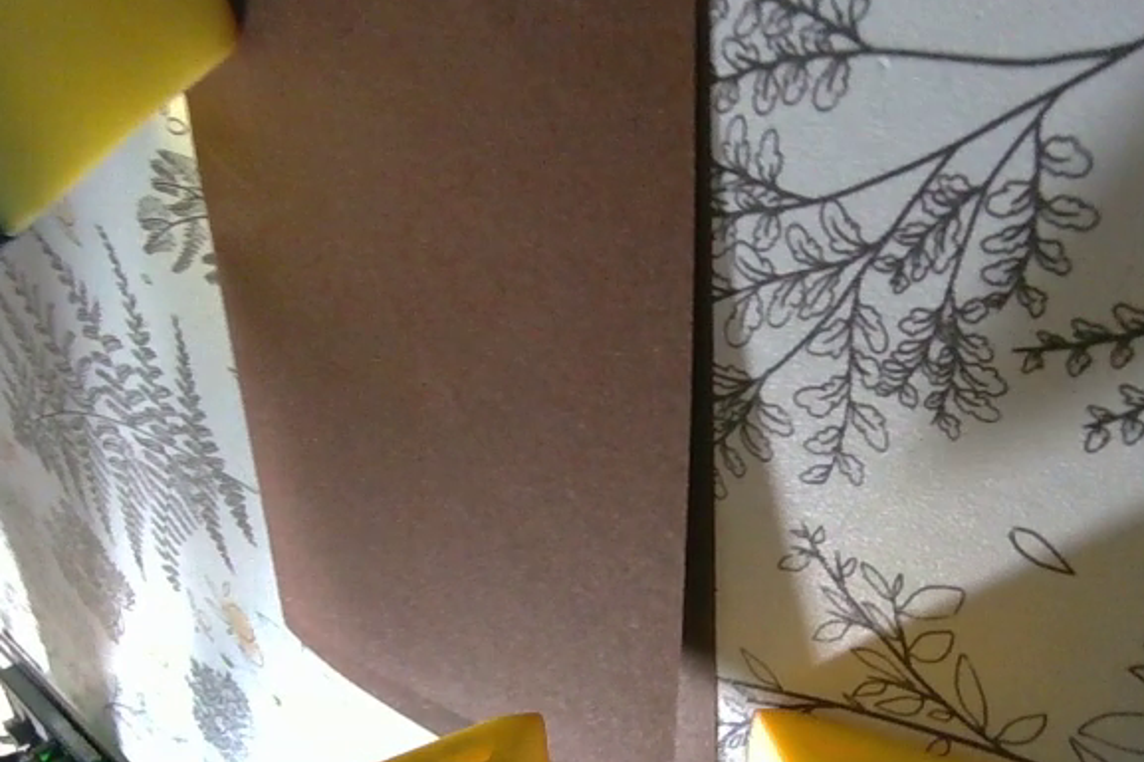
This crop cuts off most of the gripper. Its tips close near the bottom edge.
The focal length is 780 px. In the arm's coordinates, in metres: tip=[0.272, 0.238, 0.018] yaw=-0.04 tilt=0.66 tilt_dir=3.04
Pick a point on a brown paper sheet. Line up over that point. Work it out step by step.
Brown paper sheet: pixel (447, 161)
Spot straight below the gripper: (684, 714)
Gap right in the image ≈ -0.033 m
Gap up in the image ≈ 0.066 m
Image right, in the arm's axes = (cos(yaw), sin(yaw)) = (cos(-0.04), sin(-0.04)) = (0.999, -0.040)
Image up, in the arm's axes = (-sin(yaw), cos(yaw)) = (0.040, 0.999)
Move = gap right * image right + gap up * image up = -0.033 * (0.999, -0.040) + 0.066 * (0.040, 0.999) = (-0.030, 0.067) m
Target = tip + move = (0.272, 0.238) + (-0.030, 0.067) = (0.242, 0.305) m
Length of the move = sqrt((-0.030)^2 + 0.067^2) = 0.073 m
Lined up before the move (within 0.02 m)? 0.073 >= 0.02, so no
